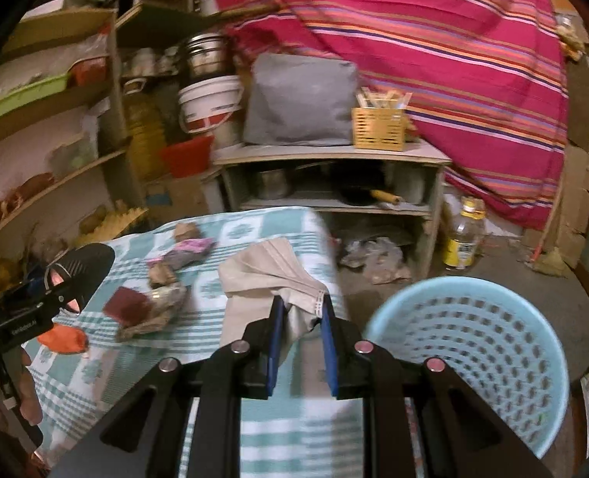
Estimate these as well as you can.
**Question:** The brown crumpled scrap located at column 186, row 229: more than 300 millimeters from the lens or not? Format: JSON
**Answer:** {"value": true}

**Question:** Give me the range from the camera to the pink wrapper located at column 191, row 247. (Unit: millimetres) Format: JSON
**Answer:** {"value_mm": 372}

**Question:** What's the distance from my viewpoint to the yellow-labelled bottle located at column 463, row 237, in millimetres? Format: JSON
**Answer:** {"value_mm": 835}

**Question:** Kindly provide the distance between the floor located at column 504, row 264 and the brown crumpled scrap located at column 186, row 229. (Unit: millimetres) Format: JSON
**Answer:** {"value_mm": 1399}

